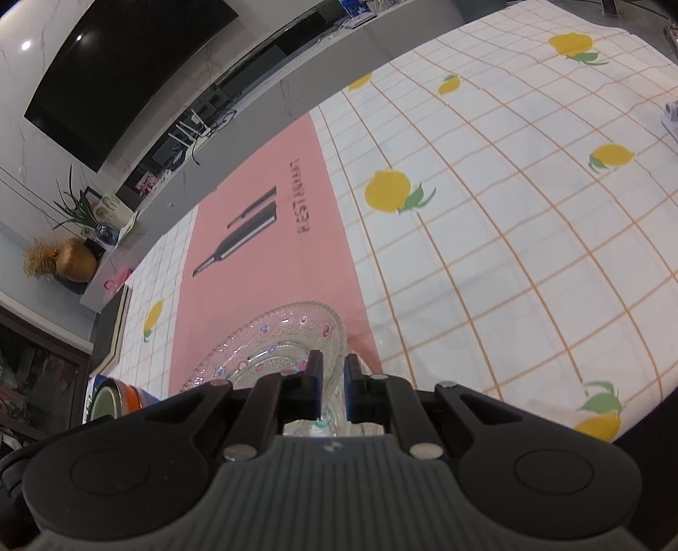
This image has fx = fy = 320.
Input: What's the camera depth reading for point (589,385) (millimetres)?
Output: 130 mm
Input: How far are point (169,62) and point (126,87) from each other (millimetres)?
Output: 266 mm
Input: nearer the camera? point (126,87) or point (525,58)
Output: point (525,58)
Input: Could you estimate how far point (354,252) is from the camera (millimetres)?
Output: 283 mm
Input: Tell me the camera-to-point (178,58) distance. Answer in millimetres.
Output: 1109 mm
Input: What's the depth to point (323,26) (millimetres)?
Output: 1261 mm
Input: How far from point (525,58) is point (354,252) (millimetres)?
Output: 345 mm
